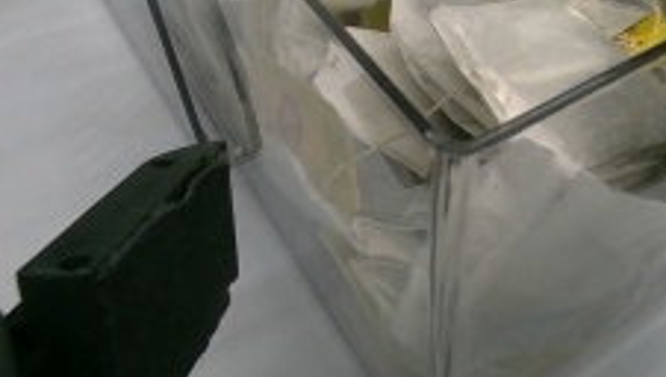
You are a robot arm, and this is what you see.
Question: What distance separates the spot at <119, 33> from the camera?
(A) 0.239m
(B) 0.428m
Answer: A

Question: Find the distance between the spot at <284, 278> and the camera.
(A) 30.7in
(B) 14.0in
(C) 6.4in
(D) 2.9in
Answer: C

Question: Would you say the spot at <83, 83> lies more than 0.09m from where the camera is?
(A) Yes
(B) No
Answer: A

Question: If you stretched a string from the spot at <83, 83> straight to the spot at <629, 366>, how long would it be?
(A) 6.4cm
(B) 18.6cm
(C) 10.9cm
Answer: B

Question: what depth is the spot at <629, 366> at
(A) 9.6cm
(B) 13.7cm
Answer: B

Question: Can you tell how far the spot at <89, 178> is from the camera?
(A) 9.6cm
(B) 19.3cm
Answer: B

